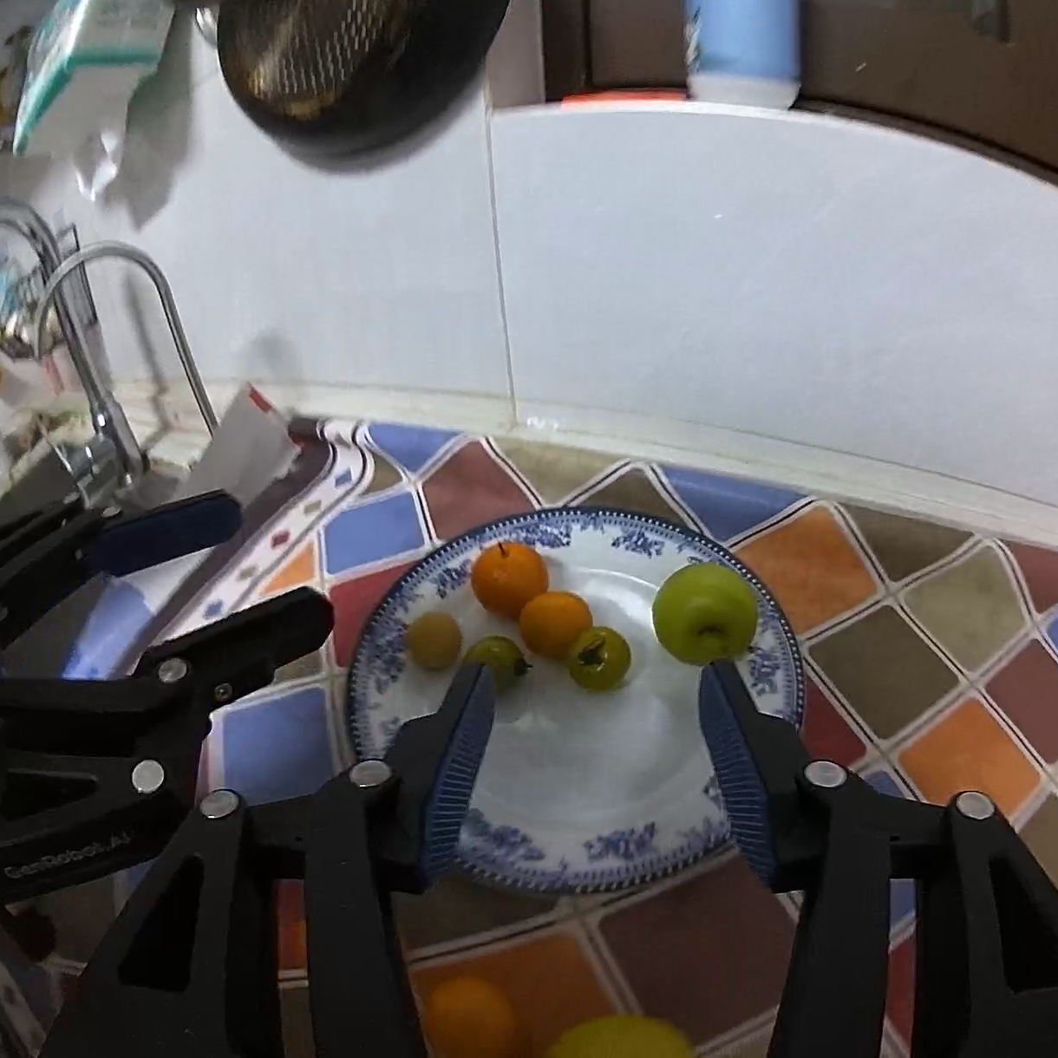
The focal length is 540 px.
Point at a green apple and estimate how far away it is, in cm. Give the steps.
Position in the image: (708, 611)
Edge pixels: (652, 614), (758, 614)
Apparent span = 758 - 652 = 106 px
Real span ≈ 4.9 cm
Depth = focal length · real span / apparent span = 540 · 4.9 / 106 = 25.0 cm
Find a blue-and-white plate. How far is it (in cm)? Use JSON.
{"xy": [590, 849], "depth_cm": 17.9}
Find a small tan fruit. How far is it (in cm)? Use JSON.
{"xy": [434, 638], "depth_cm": 24.6}
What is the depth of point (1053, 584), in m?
0.241
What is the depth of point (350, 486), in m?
0.378
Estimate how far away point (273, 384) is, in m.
0.407
